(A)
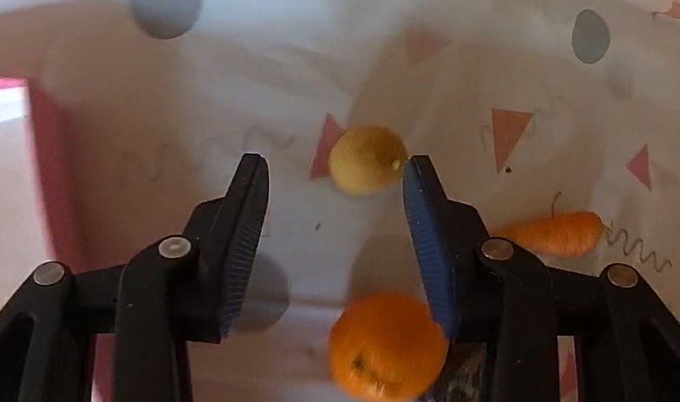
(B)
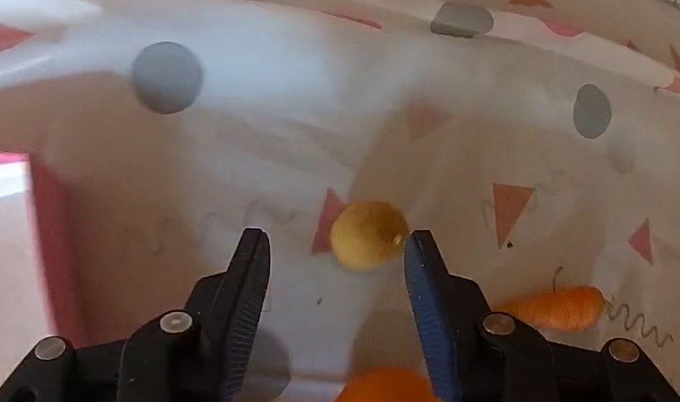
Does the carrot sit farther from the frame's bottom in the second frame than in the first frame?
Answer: no
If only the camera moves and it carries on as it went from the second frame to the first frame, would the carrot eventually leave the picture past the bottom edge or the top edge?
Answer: the top edge
